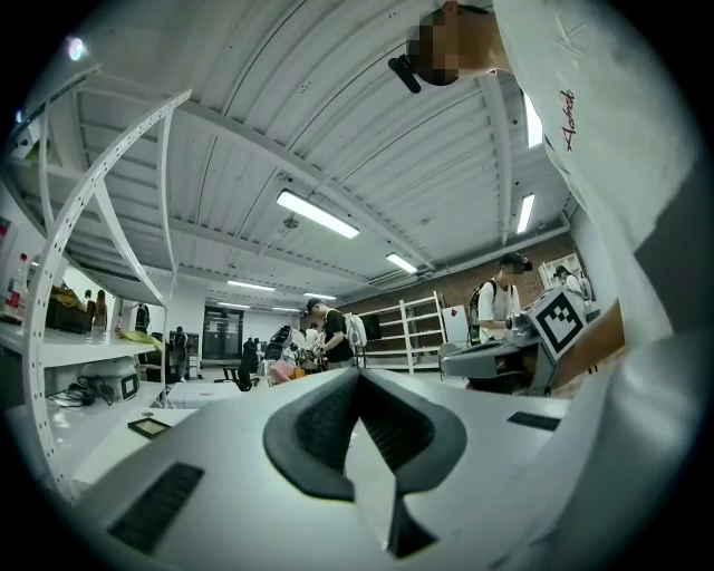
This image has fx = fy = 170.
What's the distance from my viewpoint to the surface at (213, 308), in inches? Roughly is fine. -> 171
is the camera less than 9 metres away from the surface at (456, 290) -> Yes.
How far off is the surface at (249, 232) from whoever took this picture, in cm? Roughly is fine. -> 255
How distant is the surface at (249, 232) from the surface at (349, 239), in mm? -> 1811
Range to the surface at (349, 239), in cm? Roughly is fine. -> 315
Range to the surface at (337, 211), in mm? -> 2394
